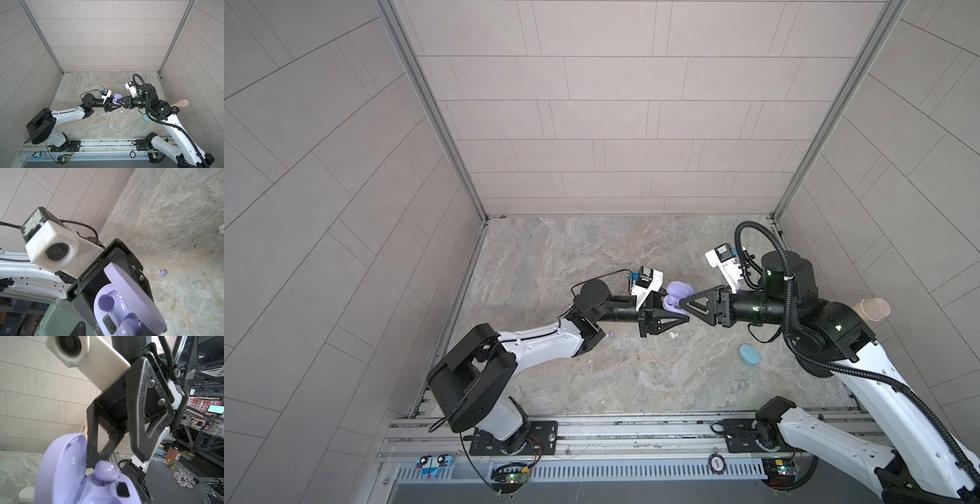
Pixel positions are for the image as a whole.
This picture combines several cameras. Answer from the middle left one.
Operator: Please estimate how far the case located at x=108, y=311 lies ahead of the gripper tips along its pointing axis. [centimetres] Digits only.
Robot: 2.0
